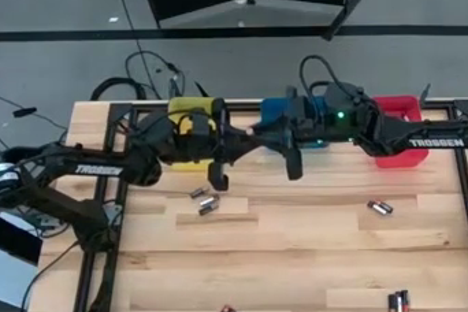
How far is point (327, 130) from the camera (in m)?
0.813
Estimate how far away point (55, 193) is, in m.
0.807
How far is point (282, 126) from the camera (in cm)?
86.4
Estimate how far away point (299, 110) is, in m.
0.768
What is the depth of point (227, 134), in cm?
87.1
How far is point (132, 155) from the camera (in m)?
0.841
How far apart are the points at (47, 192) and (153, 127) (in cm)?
22.1
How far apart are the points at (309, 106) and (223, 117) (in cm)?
20.0
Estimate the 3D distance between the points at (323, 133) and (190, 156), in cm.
26.7
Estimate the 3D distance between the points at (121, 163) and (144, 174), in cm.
5.3
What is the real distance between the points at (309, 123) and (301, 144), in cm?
8.0
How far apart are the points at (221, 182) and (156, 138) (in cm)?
14.1
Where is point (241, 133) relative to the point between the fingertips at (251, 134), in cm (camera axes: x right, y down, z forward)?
-2.0, -0.4, 1.1
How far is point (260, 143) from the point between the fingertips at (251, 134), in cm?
2.8
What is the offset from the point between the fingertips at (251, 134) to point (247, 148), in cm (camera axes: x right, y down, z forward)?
-0.9, 2.6, 0.8
